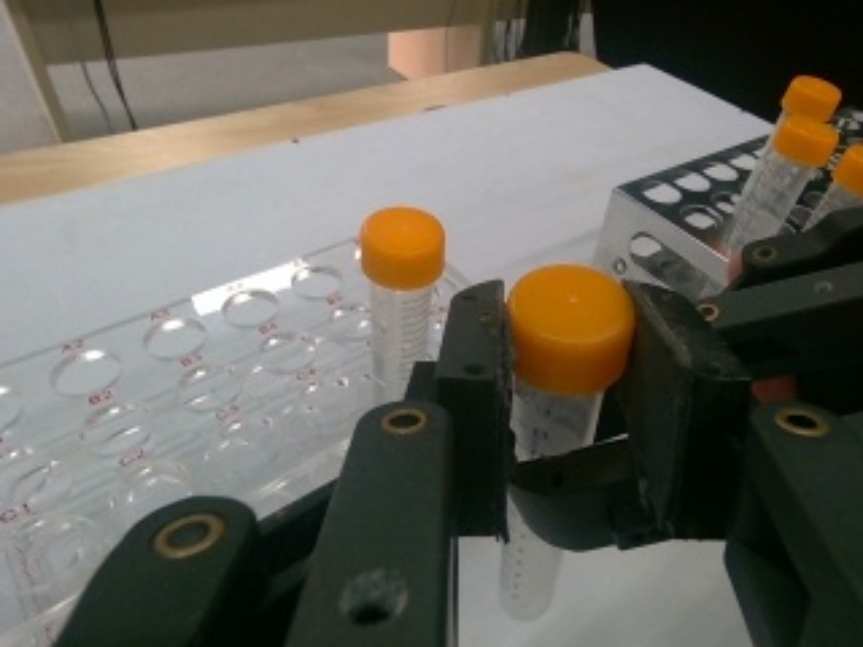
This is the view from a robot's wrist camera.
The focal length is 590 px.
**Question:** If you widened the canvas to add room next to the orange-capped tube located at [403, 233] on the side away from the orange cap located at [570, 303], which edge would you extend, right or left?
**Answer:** left

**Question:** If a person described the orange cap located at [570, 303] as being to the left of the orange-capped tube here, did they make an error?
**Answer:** yes

